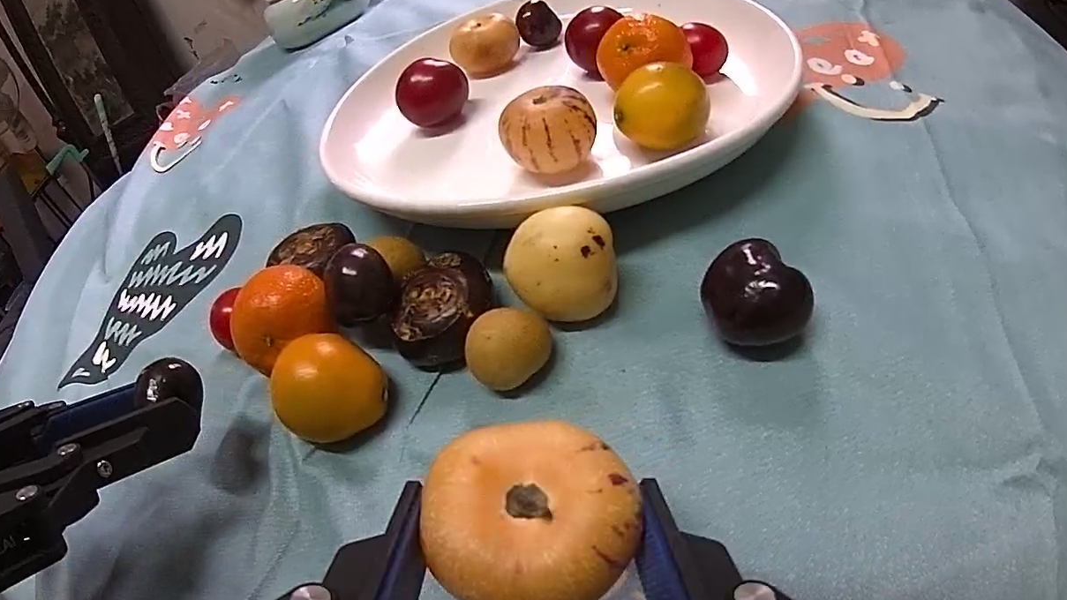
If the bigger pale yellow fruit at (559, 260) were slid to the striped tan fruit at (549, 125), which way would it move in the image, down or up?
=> up
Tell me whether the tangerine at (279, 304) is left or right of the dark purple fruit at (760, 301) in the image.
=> left
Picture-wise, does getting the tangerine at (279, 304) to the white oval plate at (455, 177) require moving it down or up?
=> up
